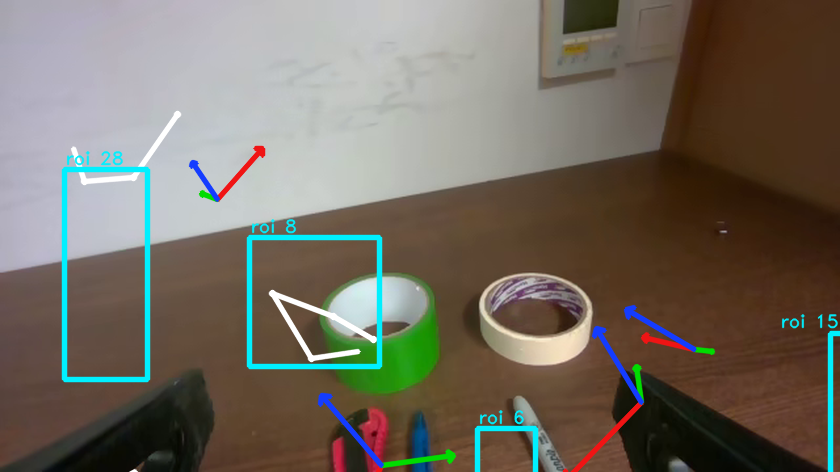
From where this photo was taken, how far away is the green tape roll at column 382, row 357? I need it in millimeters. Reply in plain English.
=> It's about 302 millimeters away.
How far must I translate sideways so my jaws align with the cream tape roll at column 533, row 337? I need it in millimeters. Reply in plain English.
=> Close to 87 millimeters to the right.
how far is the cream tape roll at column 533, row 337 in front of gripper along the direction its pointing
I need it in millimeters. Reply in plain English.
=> 187 millimeters.
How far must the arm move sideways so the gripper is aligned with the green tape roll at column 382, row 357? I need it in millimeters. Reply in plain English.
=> Estimate: 25 millimeters to the left.
